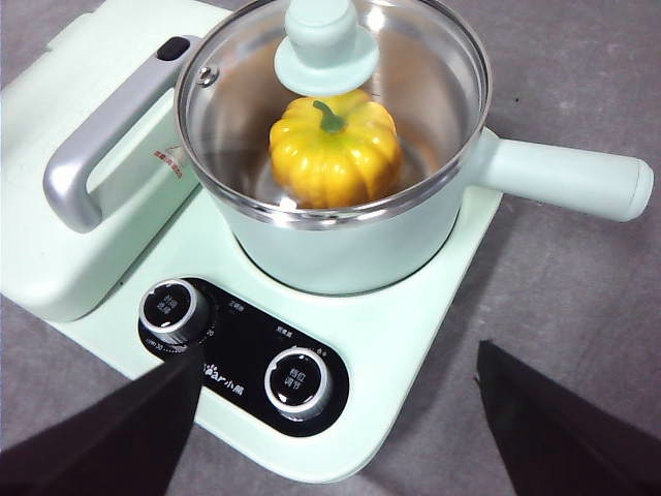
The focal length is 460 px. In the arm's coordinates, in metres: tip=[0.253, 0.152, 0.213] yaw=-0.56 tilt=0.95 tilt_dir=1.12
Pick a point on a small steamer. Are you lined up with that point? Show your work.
Small steamer: at (341, 243)
Spot straight below the gripper: (379, 450)
Gap right in the picture ≈ -0.009 m
Gap up in the picture ≈ 0.077 m
Picture right, in the arm's axes = (cos(yaw), sin(yaw)) = (cos(-0.56), sin(-0.56)) = (0.847, -0.531)
Picture up, in the arm's axes = (-sin(yaw), cos(yaw)) = (0.531, 0.847)
Move = gap right * picture right + gap up * picture up = -0.009 * (0.847, -0.531) + 0.077 * (0.531, 0.847) = (0.033, 0.070) m
Goal = tip + move = (0.253, 0.152) + (0.033, 0.070) = (0.286, 0.222) m
Length of the move = sqrt(0.033^2 + 0.070^2) = 0.077 m
Lined up (within 0.02 m)? 0.077 >= 0.02, so no
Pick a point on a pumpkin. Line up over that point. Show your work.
Pumpkin: at (335, 148)
Spot straight below the gripper: (379, 450)
Gap right in the picture ≈ -0.013 m
Gap up in the picture ≈ 0.147 m
Picture right, in the arm's axes = (cos(yaw), sin(yaw)) = (cos(-0.56), sin(-0.56)) = (0.847, -0.531)
Picture up, in the arm's axes = (-sin(yaw), cos(yaw)) = (0.531, 0.847)
Move = gap right * picture right + gap up * picture up = -0.013 * (0.847, -0.531) + 0.147 * (0.531, 0.847) = (0.067, 0.131) m
Goal = tip + move = (0.253, 0.152) + (0.067, 0.131) = (0.320, 0.283) m
Length of the move = sqrt(0.067^2 + 0.131^2) = 0.147 m
Lined up before moving (within 0.02 m)? 0.147 >= 0.02, so no
